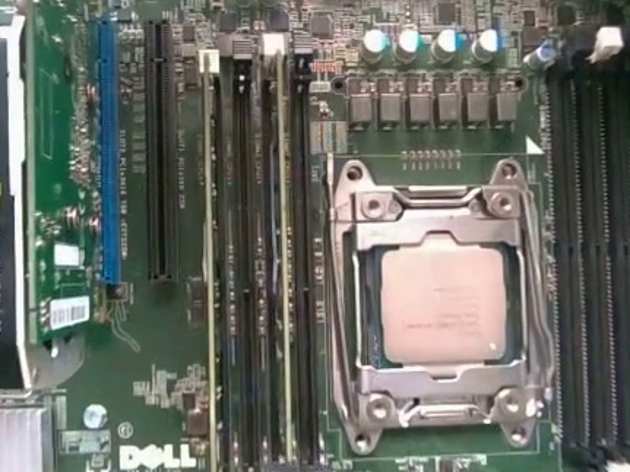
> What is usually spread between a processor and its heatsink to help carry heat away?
Thermal paste
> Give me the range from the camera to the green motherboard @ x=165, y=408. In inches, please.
7.7 inches
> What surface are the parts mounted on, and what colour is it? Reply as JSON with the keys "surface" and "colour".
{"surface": "circuit board", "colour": "green"}
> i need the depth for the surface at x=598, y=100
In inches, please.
8.7 inches
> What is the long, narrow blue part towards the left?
An expansion slot
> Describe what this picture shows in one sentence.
It is a view of a Dell computer motherboard, with a processor held in a metal frame, memory slots on both sides of it and expansion slots to the left.
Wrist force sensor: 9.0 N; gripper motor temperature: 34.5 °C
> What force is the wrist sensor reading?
9.0 N
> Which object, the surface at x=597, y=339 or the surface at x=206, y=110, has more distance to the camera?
the surface at x=597, y=339
